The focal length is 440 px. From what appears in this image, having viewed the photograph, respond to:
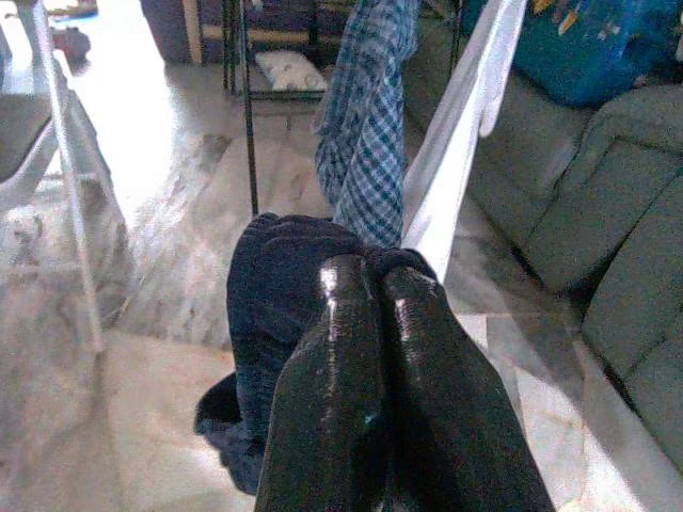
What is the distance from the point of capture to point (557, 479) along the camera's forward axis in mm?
812

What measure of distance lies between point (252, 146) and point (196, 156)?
0.400m

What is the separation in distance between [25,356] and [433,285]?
1.006 meters

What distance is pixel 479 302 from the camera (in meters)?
1.093

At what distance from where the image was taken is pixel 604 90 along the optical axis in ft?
3.095

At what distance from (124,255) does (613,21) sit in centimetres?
116.5

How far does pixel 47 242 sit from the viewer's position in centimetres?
102.4

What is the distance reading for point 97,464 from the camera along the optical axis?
73.5 cm

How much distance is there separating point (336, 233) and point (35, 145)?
2.561 feet

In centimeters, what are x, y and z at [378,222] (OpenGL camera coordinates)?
(4.2, 4.4, -58.5)

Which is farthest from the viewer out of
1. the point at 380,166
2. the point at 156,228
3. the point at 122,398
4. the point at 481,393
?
the point at 156,228

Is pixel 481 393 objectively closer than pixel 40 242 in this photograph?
Yes

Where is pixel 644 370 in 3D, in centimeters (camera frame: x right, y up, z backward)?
(59.1, -23.0, -86.0)

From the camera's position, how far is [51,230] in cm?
105.1

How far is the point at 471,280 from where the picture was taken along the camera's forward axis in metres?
1.150

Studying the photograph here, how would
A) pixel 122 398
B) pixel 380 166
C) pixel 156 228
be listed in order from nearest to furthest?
pixel 380 166 → pixel 122 398 → pixel 156 228

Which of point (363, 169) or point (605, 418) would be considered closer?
point (363, 169)

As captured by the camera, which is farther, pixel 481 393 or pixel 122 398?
pixel 122 398

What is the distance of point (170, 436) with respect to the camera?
0.777m

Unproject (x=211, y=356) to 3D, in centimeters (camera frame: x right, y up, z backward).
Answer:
(-27.3, -20.6, -88.0)

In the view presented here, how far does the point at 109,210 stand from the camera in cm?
113.0

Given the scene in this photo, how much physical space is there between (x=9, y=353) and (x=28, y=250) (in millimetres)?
276

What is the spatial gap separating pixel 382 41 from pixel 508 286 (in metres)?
0.835
